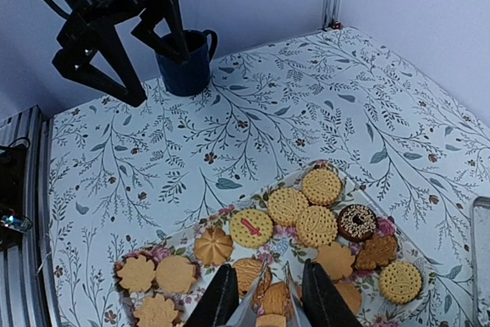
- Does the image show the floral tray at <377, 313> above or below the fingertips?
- The floral tray at <377, 313> appears below the fingertips in the image.
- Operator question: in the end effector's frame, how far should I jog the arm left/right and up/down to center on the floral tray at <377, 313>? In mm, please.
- Go 111 mm to the right and 181 mm down.
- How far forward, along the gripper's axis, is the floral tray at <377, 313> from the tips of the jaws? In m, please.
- Close to 0.069 m.
